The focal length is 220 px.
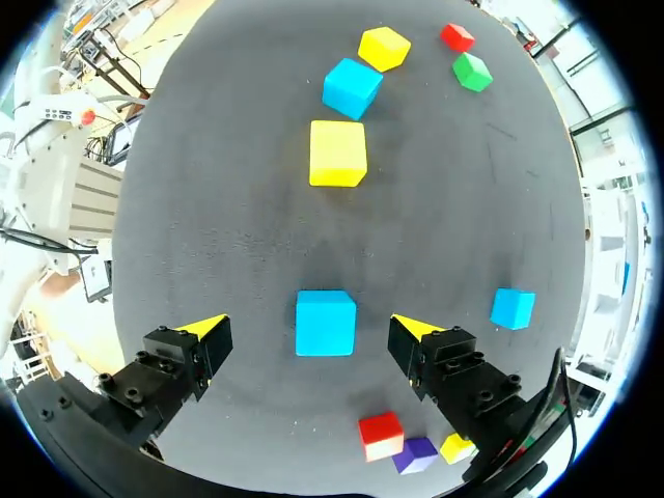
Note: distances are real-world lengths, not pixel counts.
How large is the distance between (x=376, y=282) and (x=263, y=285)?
0.229 ft

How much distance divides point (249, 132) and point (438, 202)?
0.458 ft

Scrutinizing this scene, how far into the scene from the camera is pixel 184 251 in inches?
5.08

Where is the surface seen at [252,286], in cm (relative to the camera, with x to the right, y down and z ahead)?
(-4.1, 2.8, 13.0)

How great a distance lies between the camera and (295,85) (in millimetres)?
135

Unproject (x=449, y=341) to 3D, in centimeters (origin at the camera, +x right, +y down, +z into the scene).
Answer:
(4.9, 3.7, 6.5)

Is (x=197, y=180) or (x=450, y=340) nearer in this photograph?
(x=450, y=340)

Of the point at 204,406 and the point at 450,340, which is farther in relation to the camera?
the point at 204,406

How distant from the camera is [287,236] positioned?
0.13 metres

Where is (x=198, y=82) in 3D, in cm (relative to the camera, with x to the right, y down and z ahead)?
(-10.4, -14.0, 13.2)

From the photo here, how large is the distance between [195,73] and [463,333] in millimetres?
265

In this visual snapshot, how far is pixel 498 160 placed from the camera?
139 mm

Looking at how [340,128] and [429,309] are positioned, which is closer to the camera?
[340,128]

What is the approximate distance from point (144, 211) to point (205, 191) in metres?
0.06

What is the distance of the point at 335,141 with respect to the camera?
104 mm

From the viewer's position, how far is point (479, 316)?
0.13m

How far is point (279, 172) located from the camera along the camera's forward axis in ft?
0.43

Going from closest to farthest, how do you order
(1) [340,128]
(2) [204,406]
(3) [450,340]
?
(3) [450,340] → (1) [340,128] → (2) [204,406]

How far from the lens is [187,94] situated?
13.1 cm

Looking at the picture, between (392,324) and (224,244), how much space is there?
109mm

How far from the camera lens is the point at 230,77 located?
133mm

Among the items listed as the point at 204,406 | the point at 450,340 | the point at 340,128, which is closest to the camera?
the point at 450,340

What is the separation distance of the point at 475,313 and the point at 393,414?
104 millimetres
